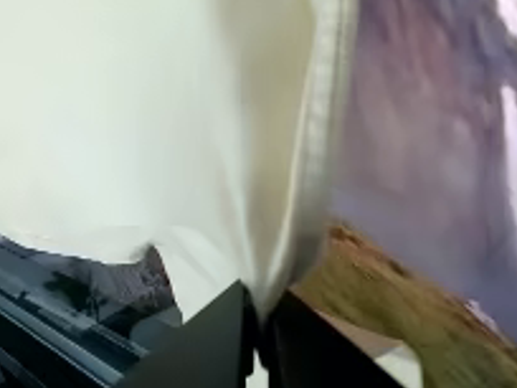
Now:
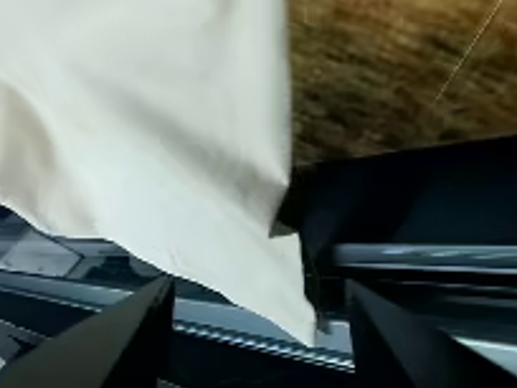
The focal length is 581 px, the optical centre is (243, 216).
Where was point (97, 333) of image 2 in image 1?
on the gripper
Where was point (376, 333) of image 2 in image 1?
on the gripper
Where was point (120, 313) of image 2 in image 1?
on the gripper
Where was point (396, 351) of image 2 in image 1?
on the gripper
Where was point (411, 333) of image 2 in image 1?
on the gripper
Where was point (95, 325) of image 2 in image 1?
on the gripper
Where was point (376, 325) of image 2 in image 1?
on the gripper
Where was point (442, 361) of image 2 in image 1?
on the gripper
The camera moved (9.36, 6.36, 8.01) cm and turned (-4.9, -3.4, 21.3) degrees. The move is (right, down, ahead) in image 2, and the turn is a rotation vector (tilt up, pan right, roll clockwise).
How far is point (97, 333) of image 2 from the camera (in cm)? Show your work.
In image 1: it moves with the camera, so can't triangulate
Depth: about 14.7 cm
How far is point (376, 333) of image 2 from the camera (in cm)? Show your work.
In image 1: it moves with the camera, so can't triangulate
Depth: about 16.4 cm
